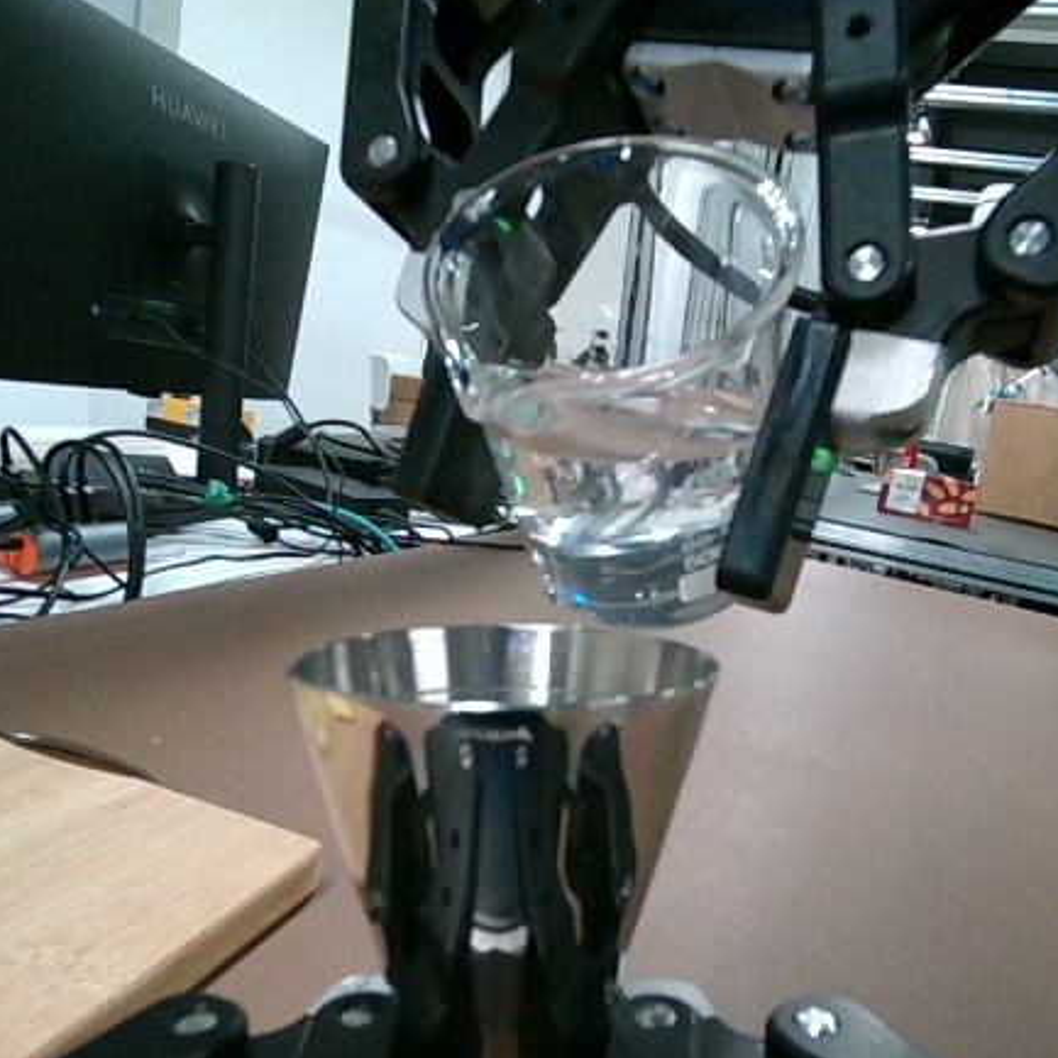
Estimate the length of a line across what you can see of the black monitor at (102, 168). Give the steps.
Actual size ≈ 33.2 cm
Endpoints: (28, 380), (148, 39)
Size in pixels = √((148 − 28)² + (380 − 39)²) = 361 px
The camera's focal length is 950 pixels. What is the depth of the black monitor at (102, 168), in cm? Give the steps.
Depth = focal length × actual size / size in pixels = 950 × 33.2 / 361 = 87.4 cm
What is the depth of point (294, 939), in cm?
29.3
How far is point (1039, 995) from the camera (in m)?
0.33
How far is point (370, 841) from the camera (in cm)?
9.6
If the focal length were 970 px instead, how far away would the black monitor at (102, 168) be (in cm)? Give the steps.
Depth = focal length × actual size / size in pixels = 970 × 33.2 / 361 = 89.2 cm
